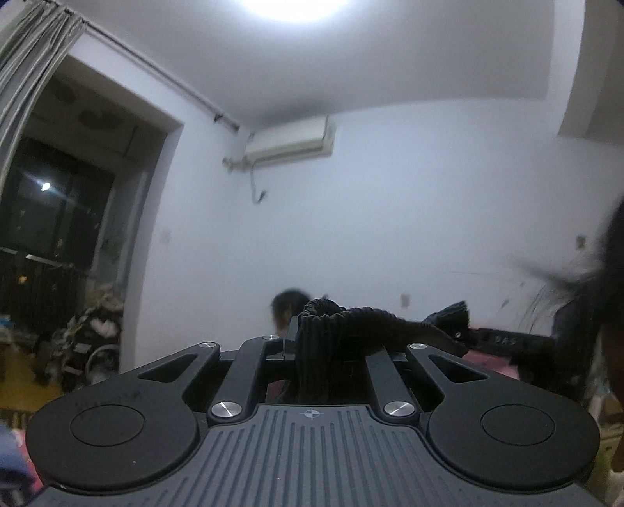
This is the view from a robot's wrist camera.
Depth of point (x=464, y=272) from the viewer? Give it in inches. 53.9in
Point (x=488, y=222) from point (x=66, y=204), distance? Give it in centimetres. 369.6cm
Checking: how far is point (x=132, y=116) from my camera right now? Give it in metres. 2.238m
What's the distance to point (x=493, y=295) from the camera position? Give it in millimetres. 1260mm
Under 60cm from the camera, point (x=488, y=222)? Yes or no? no
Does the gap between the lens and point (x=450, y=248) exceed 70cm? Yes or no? yes
